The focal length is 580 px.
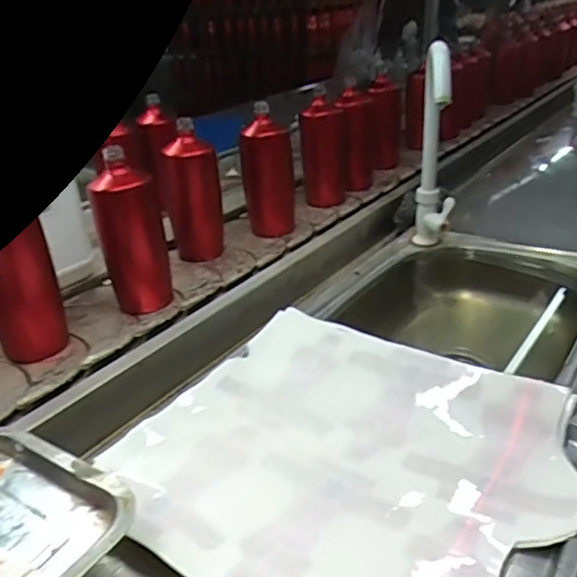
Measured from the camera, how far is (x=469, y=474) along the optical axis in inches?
18.72

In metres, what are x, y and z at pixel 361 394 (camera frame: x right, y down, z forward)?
(0.074, 0.107, 0.579)

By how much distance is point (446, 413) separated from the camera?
538mm

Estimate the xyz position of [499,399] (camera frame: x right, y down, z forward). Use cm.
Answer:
(19.2, 10.1, 52.3)

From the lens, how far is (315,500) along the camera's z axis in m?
0.471

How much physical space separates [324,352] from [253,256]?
0.309 meters

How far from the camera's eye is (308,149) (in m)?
1.095

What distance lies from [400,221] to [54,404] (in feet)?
2.323

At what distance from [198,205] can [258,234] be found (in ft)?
0.488

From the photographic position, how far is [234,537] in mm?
434

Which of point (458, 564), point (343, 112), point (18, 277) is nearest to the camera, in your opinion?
point (458, 564)

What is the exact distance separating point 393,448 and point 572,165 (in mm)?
1253

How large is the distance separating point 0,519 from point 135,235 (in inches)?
15.78

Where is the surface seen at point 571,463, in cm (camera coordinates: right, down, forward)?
(23.0, 14.2, 46.8)

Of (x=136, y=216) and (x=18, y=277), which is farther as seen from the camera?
(x=136, y=216)

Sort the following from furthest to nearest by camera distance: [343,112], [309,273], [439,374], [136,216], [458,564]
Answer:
[343,112]
[309,273]
[136,216]
[439,374]
[458,564]

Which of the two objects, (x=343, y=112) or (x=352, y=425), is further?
(x=343, y=112)

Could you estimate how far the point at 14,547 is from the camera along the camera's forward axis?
0.403m

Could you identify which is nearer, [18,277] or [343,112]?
[18,277]

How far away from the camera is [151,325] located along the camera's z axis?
71.5cm

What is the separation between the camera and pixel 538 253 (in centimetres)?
86.1

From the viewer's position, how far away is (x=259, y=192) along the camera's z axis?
970mm

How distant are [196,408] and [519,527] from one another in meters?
0.318
